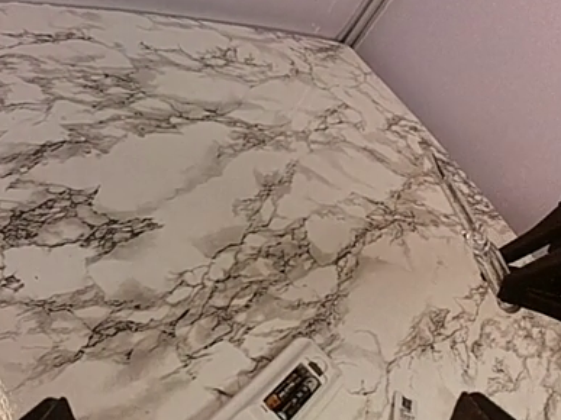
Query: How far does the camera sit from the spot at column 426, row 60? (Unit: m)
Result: 0.822 m
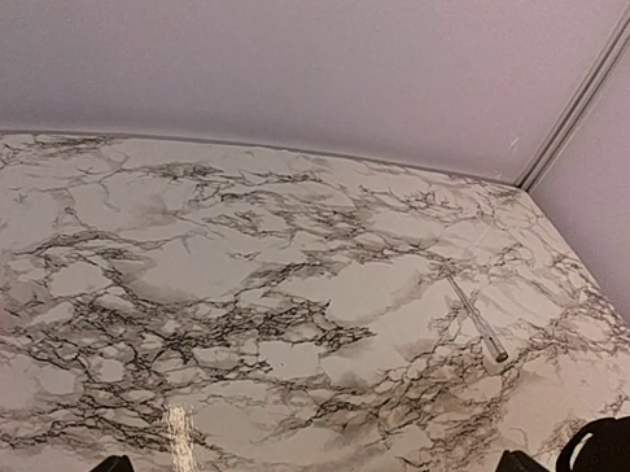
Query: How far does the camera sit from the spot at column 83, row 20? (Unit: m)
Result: 0.436 m
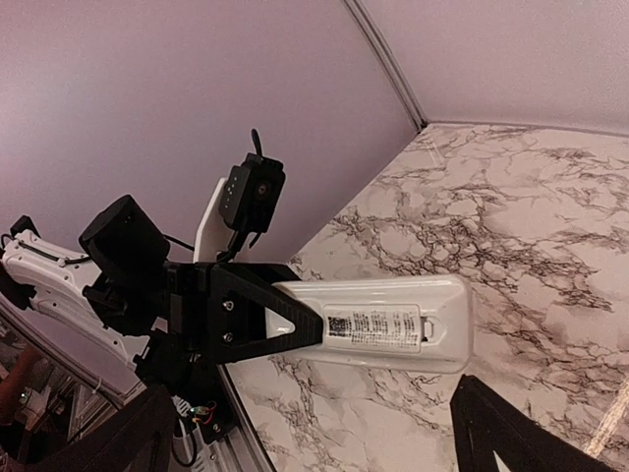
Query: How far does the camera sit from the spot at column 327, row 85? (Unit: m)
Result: 0.717 m
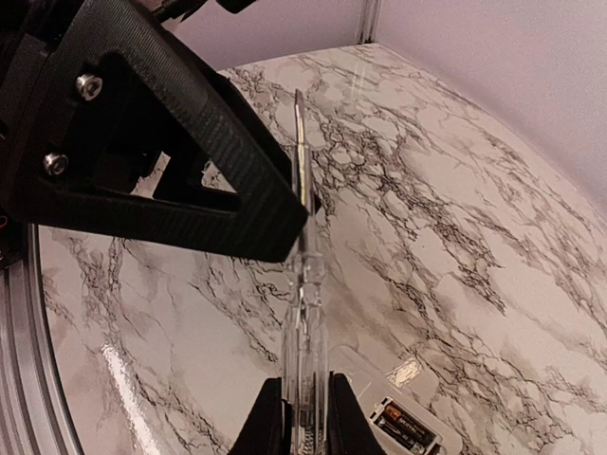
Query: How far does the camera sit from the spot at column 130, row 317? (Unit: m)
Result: 0.248 m
